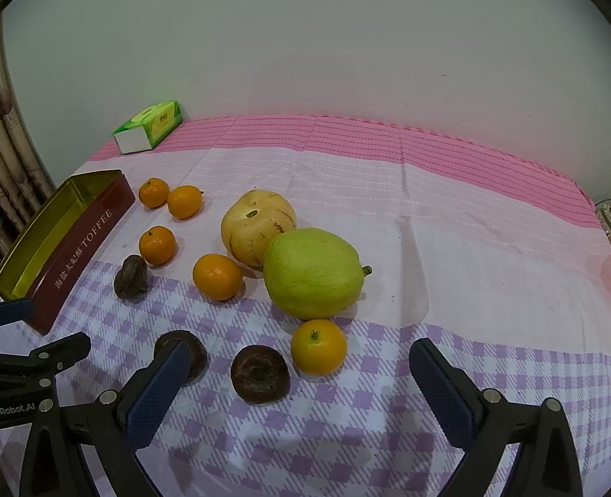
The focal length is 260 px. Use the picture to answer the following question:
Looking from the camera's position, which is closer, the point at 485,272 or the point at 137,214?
the point at 485,272

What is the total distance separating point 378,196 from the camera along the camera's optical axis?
288 mm

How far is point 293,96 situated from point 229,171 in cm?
22.4

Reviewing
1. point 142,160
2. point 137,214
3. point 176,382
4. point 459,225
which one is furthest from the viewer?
point 142,160

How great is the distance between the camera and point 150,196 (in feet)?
0.91

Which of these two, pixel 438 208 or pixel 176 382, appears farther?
pixel 438 208

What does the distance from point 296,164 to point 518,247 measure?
0.30 metres

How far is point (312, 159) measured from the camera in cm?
34.6

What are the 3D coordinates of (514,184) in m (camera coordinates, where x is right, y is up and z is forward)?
(0.349, 0.114, 0.325)

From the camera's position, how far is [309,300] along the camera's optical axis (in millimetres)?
154

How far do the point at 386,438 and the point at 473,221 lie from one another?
249 mm

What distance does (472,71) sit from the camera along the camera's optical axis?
0.31 m

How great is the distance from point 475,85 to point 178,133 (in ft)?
1.92

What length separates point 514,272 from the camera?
0.21m

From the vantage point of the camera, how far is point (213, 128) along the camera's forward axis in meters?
0.45

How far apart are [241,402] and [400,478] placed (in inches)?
4.69

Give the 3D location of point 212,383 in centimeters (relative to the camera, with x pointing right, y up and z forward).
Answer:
(-6.6, -9.4, 15.7)

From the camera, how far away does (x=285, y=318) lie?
19.3 centimetres

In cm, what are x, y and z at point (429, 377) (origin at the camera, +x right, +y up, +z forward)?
(4.8, -4.8, 8.3)

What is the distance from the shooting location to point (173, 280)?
0.22 meters

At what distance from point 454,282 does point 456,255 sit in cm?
3.6

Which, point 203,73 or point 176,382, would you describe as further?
point 203,73

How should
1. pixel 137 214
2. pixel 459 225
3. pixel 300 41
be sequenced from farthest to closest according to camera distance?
1. pixel 300 41
2. pixel 137 214
3. pixel 459 225
